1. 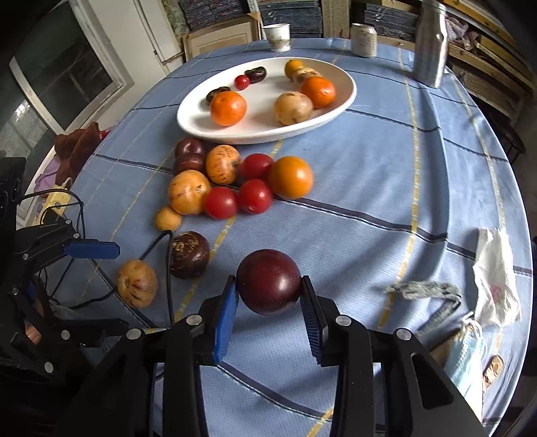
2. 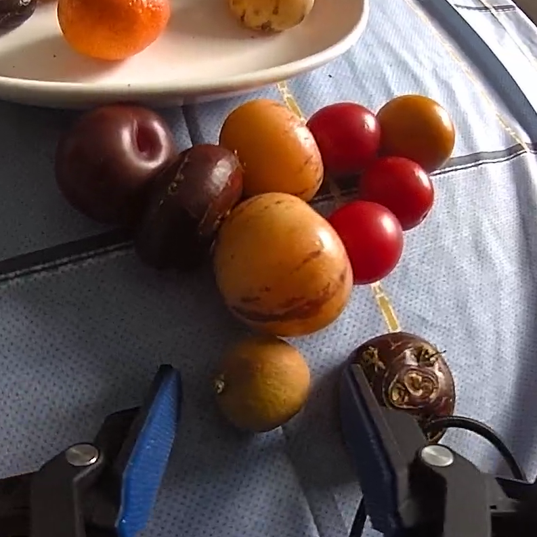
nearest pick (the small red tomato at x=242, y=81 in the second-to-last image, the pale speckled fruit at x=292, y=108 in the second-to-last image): The pale speckled fruit
